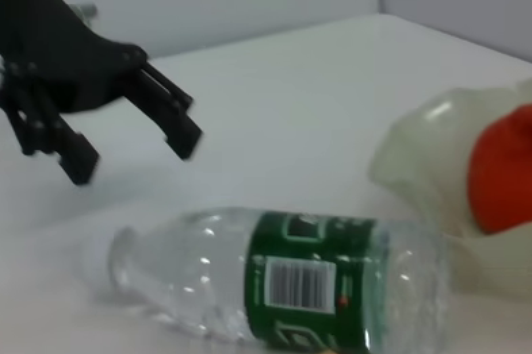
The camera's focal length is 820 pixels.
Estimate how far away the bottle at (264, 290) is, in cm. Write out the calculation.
Real size ≈ 5.8 cm
Edge pixels: (261, 342), (271, 212)
Size in pixels = √((271 - 261)² + (342 - 212)²) = 130 px
Depth = focal length · real size / size in pixels = 820 · 5.8 / 130 = 36.6 cm
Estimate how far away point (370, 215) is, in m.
0.495
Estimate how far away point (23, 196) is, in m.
0.583
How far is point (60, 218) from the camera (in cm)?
54.3
